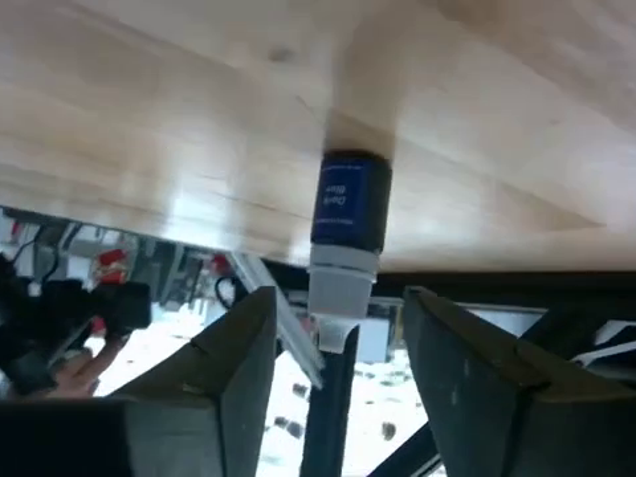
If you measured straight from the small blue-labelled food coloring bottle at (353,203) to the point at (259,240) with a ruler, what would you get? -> Approx. 6.9 in
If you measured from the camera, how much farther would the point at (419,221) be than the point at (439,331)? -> Approx. 3.0 in
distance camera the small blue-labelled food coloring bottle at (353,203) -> Approx. 4.1 in
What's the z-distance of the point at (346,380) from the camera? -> Approx. 15.2 in
